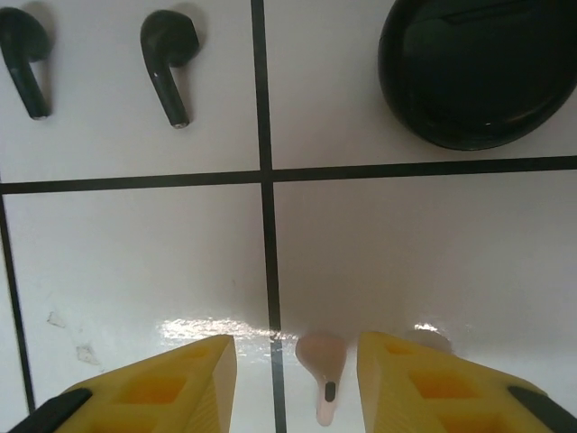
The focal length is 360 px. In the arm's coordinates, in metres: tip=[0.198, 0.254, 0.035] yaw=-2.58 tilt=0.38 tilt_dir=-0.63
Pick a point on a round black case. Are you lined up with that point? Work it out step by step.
Round black case: pixel (478, 68)
Going straight down, the gripper lands at: (307, 313)
Error right in the picture: about 0.046 m
Error up in the picture: about 0.071 m
Picture right, in the arm's axes = (cos(yaw), sin(yaw)) = (cos(-2.58), sin(-2.58)) = (-0.846, -0.533)
Picture up, in the arm's axes = (-sin(yaw), cos(yaw)) = (0.533, -0.846)
Move = error right * picture right + error up * picture up = 0.046 * (-0.846, -0.533) + 0.071 * (0.533, -0.846) = (-0.001, -0.085) m
Goal = tip + move = (0.198, 0.254) + (-0.001, -0.085) = (0.197, 0.169) m
Distance to move = sqrt((-0.001)^2 + (-0.085)^2) = 0.085 m
Lined up (within 0.02 m)? 0.085 >= 0.02, so no
